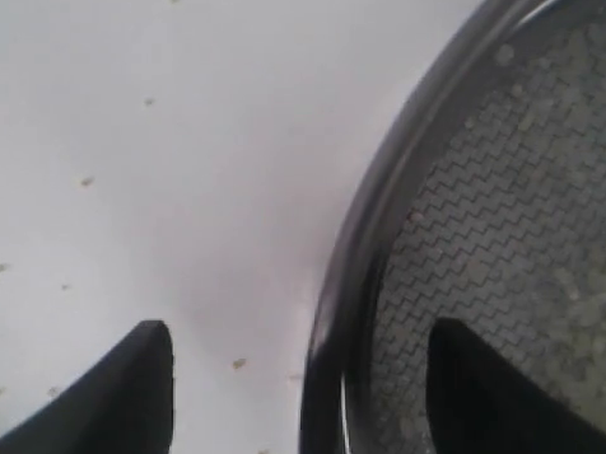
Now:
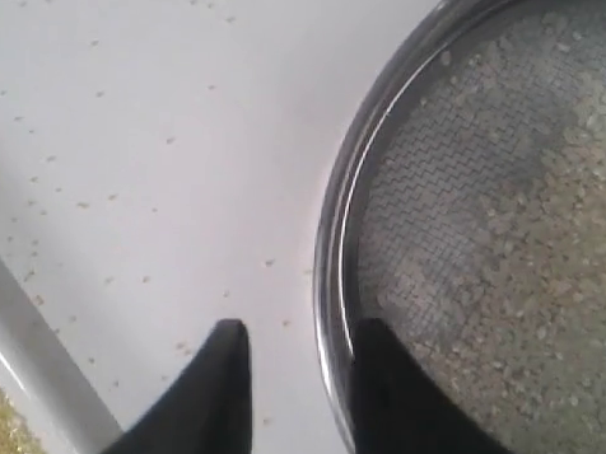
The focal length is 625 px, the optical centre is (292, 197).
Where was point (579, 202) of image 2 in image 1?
out of view
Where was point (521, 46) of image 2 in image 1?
out of view
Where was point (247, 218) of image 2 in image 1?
[202, 297]
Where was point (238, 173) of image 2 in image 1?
[188, 231]
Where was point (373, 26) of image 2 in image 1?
[392, 7]
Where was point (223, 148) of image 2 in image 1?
[165, 192]
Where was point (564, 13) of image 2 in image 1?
out of view
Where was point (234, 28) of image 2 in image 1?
[180, 11]
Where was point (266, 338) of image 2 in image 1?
out of view
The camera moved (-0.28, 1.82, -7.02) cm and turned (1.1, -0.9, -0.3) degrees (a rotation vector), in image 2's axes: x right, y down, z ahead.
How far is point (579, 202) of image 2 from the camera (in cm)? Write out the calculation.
In image 1: out of view, so can't triangulate
Estimated depth ≈ 20.0 cm
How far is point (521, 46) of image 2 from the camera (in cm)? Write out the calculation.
In image 1: out of view, so can't triangulate
Estimated depth ≈ 20.1 cm
